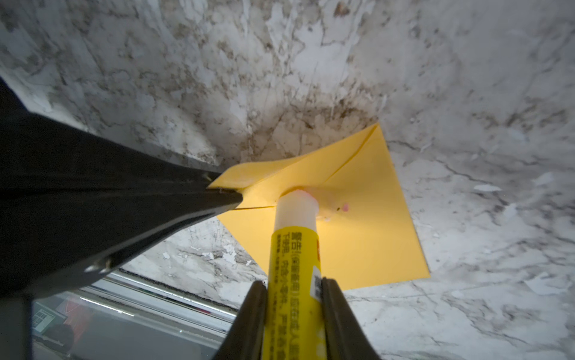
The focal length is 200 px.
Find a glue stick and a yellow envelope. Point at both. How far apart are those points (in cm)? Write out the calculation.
Glue stick: at (294, 334), depth ≈ 5.9 cm
Yellow envelope: at (370, 249), depth ≈ 12.9 cm
Gap across the image ≈ 5.0 cm
Depth gap = 12.9 − 5.9 = 7.0 cm
Distance = √(gap across the image² + depth gap²) = √(5.0² + 7.0²) = 8.6 cm
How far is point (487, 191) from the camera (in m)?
0.101
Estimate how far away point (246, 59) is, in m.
0.087
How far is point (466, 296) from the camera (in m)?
0.143
